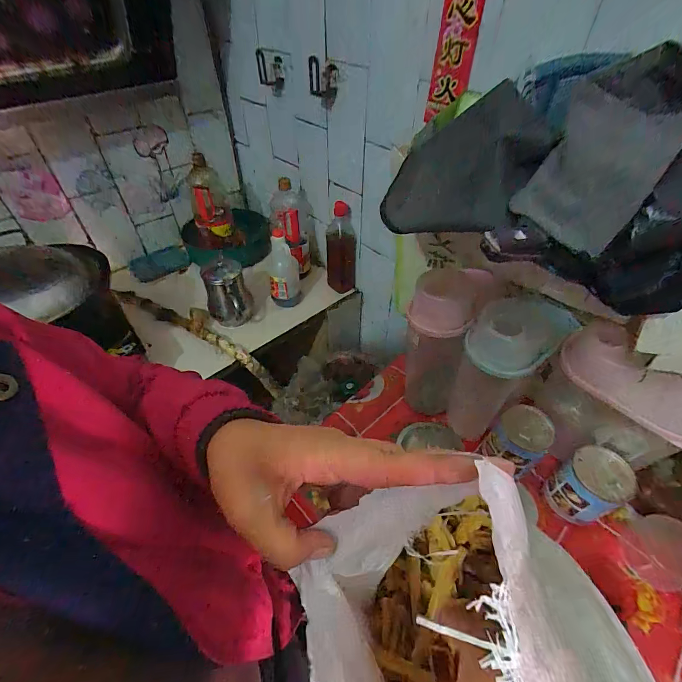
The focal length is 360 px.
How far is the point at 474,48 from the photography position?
0.567 meters

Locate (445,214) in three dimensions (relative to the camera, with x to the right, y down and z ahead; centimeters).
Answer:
(16.6, -20.0, 56.4)

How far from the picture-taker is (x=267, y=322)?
3.727 ft

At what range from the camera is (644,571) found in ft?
1.501

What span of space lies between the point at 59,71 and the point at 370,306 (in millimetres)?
895

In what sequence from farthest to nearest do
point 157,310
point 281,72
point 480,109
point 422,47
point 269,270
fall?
point 269,270 > point 157,310 > point 281,72 > point 422,47 > point 480,109

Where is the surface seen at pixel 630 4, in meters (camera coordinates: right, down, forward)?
(0.330, -0.383, 0.406)

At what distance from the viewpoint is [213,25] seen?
89.3cm

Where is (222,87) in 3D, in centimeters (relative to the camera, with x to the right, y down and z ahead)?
(-34.5, -73.7, 103.7)

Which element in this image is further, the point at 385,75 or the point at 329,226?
the point at 329,226

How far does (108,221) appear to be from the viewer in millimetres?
1053

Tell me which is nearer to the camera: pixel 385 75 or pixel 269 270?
pixel 385 75

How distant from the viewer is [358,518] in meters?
0.217

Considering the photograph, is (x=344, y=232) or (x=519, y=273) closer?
(x=519, y=273)

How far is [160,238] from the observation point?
1.128 meters

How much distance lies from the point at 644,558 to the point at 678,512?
74 millimetres

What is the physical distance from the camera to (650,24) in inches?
15.90

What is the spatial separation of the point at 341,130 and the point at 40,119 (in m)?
0.737

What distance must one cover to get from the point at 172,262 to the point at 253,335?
35.0cm

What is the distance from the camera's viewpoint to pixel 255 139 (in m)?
1.089

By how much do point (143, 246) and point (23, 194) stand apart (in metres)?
0.304

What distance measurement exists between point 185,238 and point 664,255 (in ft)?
3.840

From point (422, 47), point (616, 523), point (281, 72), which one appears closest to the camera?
point (616, 523)
